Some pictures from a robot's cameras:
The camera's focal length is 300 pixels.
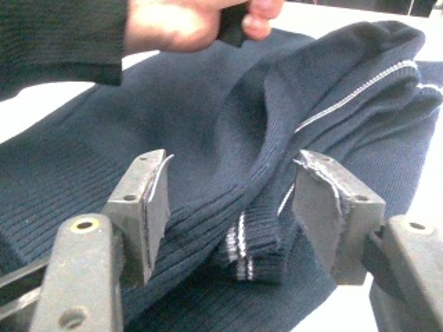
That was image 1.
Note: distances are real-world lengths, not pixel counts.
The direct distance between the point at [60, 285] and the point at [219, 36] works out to 19.3cm.
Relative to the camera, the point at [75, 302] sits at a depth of 4.8cm.
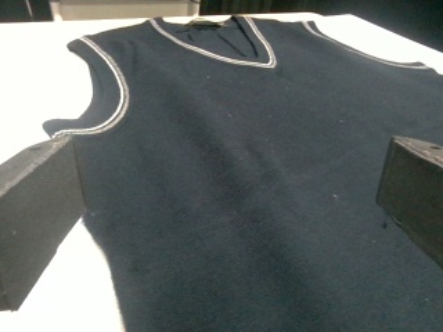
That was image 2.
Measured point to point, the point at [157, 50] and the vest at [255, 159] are 20.8cm apart.
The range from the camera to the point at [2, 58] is 29.0cm.
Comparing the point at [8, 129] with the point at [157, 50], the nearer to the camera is the point at [8, 129].
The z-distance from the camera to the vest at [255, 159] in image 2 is 22.1cm.
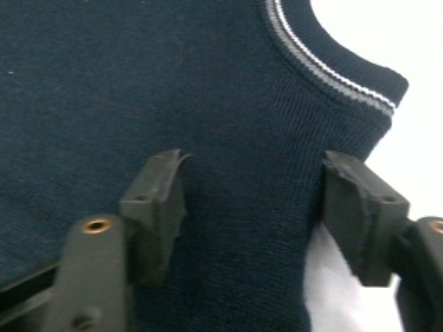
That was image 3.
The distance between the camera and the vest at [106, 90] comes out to 11.2cm.
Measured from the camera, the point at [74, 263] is 5.6cm away.
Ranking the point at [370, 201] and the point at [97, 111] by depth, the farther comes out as the point at [97, 111].
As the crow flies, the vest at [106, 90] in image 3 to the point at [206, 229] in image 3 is 6.5cm.
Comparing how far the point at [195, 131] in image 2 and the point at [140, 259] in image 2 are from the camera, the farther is the point at [195, 131] in image 2.
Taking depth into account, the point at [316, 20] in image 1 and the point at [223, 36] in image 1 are 30.4cm apart.
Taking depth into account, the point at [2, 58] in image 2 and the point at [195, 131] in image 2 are 22.0cm apart.
